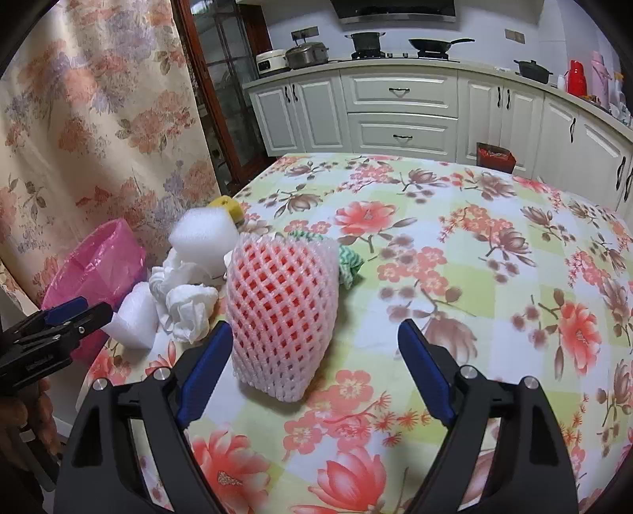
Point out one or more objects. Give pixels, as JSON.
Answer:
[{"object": "pink foam fruit net", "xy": [281, 316]}]

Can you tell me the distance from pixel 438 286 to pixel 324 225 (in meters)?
0.154

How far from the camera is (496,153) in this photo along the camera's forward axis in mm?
1032

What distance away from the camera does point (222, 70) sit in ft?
4.768

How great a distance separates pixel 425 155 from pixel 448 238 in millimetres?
1451

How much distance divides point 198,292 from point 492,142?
1676 mm

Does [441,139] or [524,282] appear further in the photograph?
[441,139]

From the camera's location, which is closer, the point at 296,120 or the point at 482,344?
the point at 482,344

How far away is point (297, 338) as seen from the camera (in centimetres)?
14.6

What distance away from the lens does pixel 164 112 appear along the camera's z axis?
0.439 metres

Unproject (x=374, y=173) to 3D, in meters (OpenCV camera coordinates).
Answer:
(0.095, -0.138, 0.366)

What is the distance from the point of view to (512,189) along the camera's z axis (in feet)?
0.915

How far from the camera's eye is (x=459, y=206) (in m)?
0.272

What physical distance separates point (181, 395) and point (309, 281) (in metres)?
0.103

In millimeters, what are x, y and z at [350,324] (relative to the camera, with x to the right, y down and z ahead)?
(29, 53, 197)

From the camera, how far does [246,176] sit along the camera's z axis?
192.1cm

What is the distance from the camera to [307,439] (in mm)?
138

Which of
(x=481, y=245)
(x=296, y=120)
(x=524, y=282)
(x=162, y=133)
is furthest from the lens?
(x=296, y=120)
